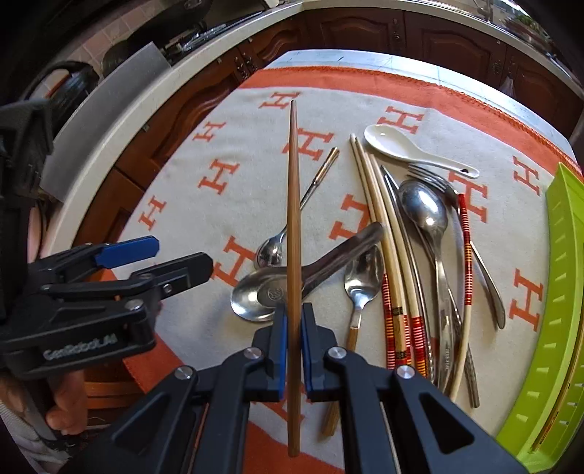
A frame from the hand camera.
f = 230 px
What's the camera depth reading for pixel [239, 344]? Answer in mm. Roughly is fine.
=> 167
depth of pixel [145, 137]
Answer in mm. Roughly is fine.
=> 311
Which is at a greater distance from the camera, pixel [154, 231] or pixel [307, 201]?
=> pixel [154, 231]
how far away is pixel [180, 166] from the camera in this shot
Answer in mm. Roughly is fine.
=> 276
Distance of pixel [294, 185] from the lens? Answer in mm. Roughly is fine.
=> 142
